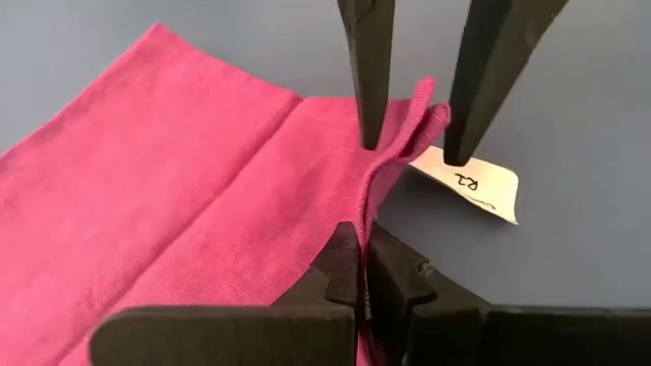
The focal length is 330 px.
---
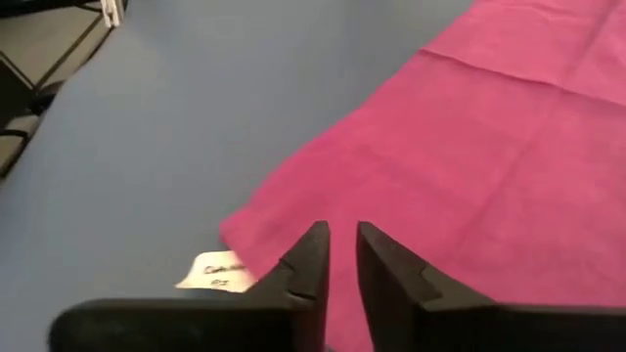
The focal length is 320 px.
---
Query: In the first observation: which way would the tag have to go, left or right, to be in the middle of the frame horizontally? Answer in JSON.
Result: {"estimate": "left"}
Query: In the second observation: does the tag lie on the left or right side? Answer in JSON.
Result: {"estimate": "left"}
